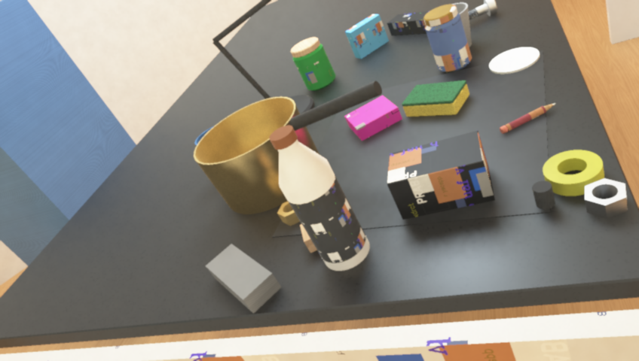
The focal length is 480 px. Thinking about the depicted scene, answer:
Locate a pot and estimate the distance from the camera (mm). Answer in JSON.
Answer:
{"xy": [260, 165], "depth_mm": 773}

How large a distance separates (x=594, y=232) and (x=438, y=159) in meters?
0.194

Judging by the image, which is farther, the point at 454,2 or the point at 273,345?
the point at 454,2

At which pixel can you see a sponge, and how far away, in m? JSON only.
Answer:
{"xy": [436, 98], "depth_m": 0.819}

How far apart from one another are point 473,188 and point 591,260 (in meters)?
0.159

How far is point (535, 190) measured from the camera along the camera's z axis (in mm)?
558

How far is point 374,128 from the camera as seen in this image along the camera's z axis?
0.867 metres

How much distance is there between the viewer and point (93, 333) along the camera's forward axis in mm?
770

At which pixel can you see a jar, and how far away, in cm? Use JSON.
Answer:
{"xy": [313, 64], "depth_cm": 111.3}

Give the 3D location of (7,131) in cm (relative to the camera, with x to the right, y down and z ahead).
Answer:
(-111.1, -17.3, 171.7)

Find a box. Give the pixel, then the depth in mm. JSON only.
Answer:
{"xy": [373, 117], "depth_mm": 867}

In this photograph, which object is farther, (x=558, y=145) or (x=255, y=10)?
(x=255, y=10)

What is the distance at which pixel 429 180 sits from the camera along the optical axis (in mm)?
609

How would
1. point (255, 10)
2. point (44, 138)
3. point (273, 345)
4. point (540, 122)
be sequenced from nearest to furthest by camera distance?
point (273, 345) < point (540, 122) < point (255, 10) < point (44, 138)

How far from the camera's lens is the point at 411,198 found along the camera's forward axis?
632mm

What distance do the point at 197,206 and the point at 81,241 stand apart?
30.9 cm

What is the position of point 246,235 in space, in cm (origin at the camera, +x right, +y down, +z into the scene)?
(-12.0, 9.0, 79.3)

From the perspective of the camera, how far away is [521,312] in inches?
58.97

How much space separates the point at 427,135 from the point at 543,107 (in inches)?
7.00

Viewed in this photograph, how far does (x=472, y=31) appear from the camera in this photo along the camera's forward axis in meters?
1.048

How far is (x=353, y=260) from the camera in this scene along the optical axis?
622 mm
